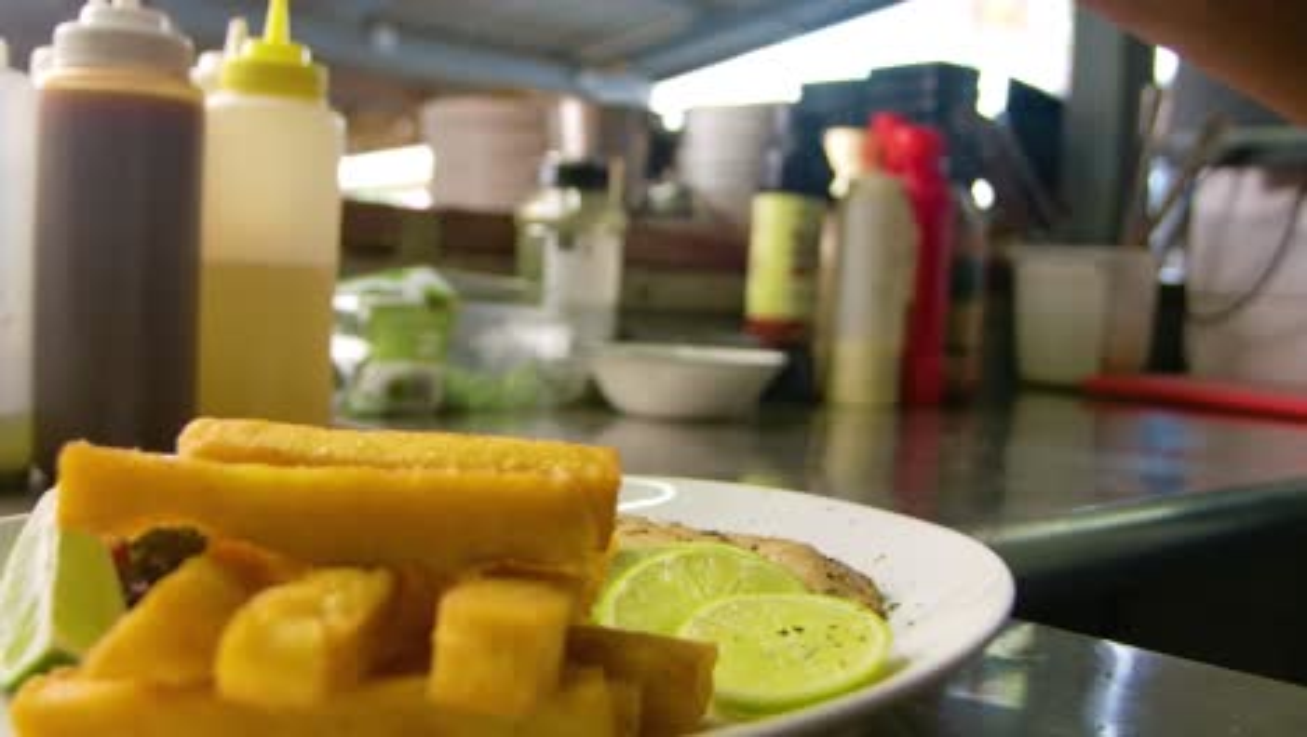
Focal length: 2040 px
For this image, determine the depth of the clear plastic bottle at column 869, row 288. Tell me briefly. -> It's 1.32 m away.
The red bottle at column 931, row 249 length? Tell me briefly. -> Maybe 0.19 m.
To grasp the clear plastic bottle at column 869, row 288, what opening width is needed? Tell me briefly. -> 0.05 m
